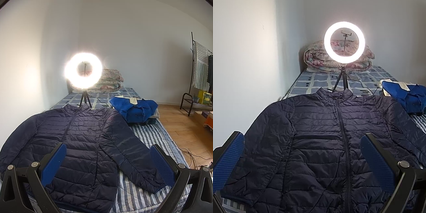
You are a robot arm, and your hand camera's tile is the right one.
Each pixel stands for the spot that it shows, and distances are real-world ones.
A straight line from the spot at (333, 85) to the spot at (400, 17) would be 60.3in long.
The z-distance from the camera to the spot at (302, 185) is 14.0in.
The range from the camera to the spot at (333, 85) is 43.3in.
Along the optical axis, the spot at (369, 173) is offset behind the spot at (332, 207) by 3.4in.
